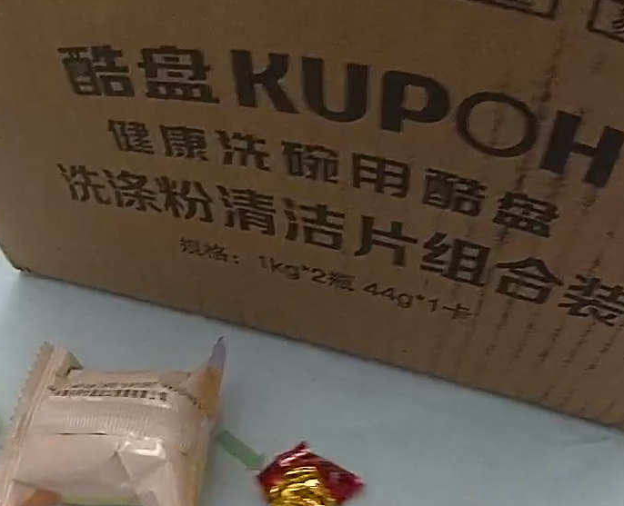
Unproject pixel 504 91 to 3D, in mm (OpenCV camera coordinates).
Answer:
(28, -25, 78)

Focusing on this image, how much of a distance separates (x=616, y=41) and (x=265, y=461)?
12.2 cm

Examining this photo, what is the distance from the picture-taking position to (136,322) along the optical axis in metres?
0.168

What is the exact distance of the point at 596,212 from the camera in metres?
0.088

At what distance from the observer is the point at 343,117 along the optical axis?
93 mm

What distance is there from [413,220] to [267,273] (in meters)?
0.044

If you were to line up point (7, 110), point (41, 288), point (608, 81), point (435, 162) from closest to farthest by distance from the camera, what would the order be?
point (608, 81)
point (435, 162)
point (7, 110)
point (41, 288)

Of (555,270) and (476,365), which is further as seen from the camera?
(476,365)

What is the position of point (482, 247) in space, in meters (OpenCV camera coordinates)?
(0.032, -0.002, 0.104)

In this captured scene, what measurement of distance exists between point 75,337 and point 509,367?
0.128 metres

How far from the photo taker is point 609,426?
0.446 ft

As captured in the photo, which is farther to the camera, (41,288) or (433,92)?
(41,288)

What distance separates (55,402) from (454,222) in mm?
100

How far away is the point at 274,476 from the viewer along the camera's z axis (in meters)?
0.126

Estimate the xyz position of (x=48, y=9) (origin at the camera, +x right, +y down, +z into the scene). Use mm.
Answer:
(-49, -49, 92)

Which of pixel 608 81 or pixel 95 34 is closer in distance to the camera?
pixel 608 81

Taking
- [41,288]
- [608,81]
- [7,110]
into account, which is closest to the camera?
[608,81]

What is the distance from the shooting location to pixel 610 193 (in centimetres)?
8.3

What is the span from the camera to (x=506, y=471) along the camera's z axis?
131 millimetres

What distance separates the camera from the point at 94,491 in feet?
0.378

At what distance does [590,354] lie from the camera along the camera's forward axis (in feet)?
0.378

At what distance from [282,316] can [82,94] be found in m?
0.077

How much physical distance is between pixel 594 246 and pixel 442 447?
0.070 meters
